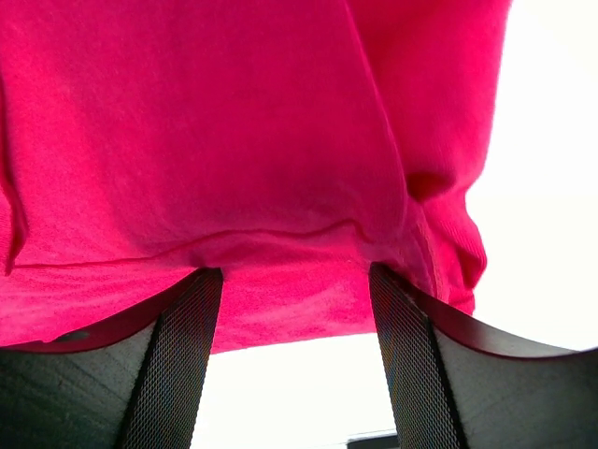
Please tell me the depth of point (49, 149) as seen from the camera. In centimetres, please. approximately 10.8 cm
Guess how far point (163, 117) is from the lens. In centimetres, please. approximately 10.3 cm
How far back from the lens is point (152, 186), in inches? approximately 4.5 in
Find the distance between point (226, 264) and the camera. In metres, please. approximately 0.135 m
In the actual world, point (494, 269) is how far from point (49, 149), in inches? approximately 6.9 in
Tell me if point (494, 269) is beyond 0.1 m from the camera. yes
